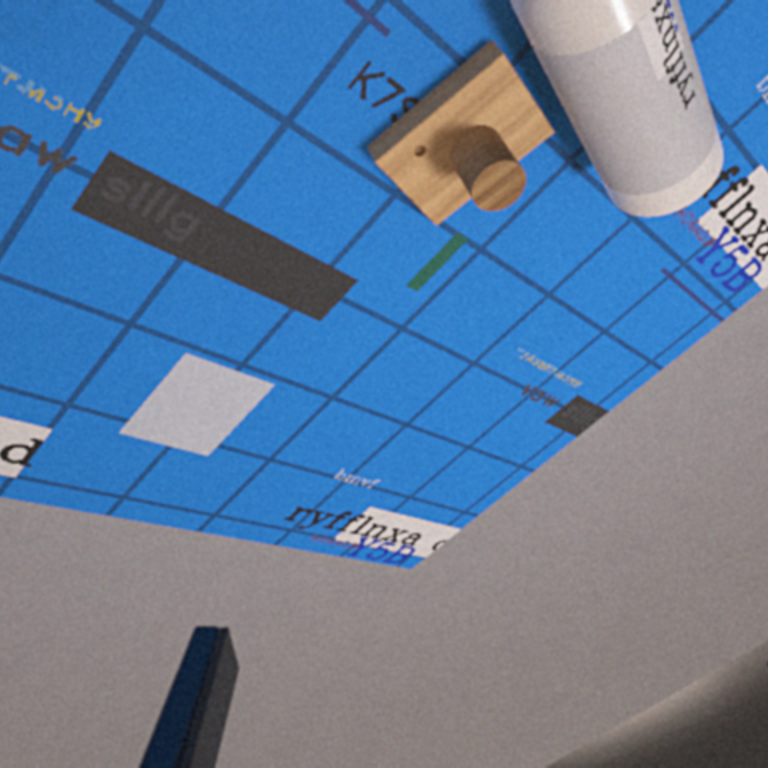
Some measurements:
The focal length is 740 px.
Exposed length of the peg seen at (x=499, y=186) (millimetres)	27 millimeters
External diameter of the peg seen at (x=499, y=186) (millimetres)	22 millimeters
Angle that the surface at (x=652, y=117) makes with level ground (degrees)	7°
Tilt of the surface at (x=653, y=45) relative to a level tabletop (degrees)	14°
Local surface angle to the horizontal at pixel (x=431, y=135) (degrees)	0°
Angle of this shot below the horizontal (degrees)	39°
